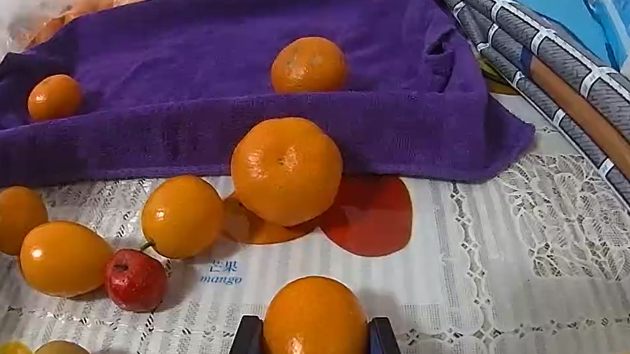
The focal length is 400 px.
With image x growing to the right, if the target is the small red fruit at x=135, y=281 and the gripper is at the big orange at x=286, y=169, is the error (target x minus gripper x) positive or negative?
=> negative
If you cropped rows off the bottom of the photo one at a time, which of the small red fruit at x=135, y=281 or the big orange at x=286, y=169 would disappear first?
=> the small red fruit
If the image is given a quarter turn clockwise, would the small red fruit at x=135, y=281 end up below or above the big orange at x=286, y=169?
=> above
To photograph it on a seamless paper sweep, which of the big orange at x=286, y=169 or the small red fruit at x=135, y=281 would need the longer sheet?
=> the big orange
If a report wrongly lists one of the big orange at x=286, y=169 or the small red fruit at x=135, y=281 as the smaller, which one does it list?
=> the big orange
